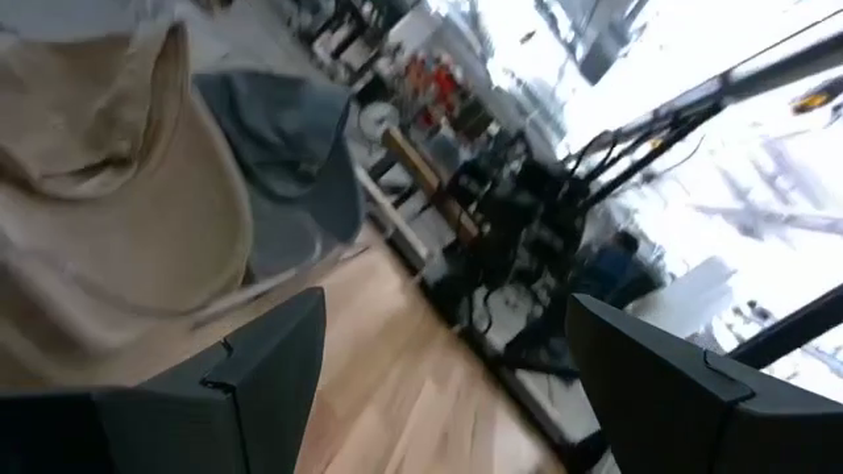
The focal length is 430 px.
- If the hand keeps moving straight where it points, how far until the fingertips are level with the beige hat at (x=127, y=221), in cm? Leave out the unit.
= 15.0
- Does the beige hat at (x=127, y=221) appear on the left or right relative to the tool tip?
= left
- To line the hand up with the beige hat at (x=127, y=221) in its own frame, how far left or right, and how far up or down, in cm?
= left: 19.3, then down: 2.2
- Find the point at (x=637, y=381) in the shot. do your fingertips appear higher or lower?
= higher
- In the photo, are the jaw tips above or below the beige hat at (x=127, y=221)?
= below
